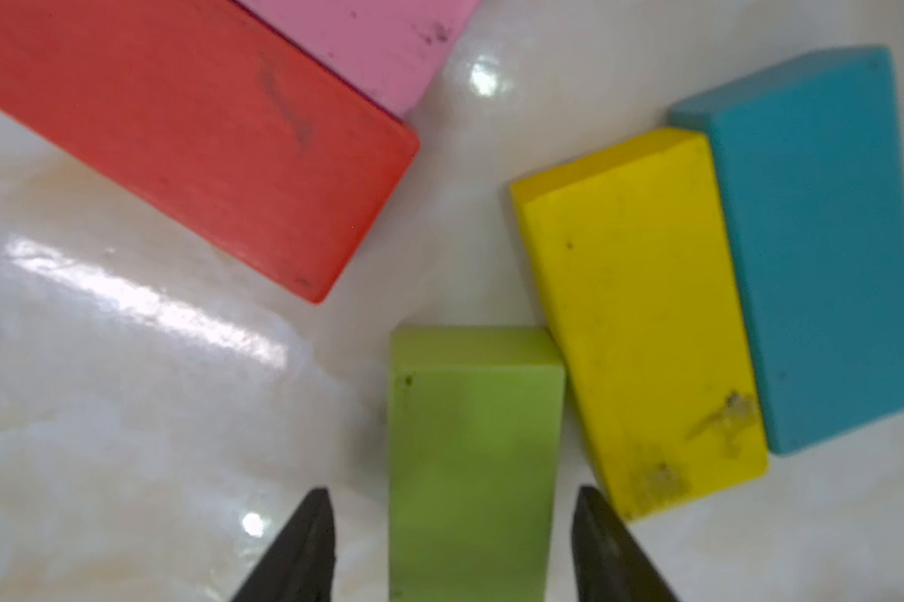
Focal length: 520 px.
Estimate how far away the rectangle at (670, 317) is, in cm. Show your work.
Actual size ≈ 3.0 cm
Endpoints: (561, 348), (738, 298)
Apparent size = √((738 − 561)² + (348 − 298)²) = 184 px
Depth = focal length × actual size ÷ apparent size = 520 × 3.0 ÷ 184 = 8.5 cm
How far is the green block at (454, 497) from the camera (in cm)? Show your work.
Actual size ≈ 2.7 cm
Endpoints: (390, 497), (553, 498)
Apparent size = √((553 − 390)² + (498 − 497)²) = 163 px
Depth = focal length × actual size ÷ apparent size = 520 × 2.7 ÷ 163 = 8.6 cm
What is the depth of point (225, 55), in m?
0.070
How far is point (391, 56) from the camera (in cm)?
7.1
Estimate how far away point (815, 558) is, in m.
0.120
